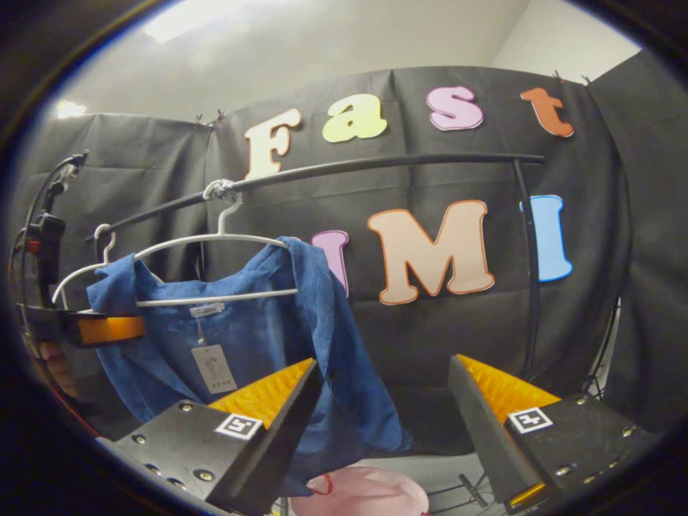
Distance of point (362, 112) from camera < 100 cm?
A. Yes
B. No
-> A
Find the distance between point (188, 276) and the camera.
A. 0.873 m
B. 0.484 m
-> A
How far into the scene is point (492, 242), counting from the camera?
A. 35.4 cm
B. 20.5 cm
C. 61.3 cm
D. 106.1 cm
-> C
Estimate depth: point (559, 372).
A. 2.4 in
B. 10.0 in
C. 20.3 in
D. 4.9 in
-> C
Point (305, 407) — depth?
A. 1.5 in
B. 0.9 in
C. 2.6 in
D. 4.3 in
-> D
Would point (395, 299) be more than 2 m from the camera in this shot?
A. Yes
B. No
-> B
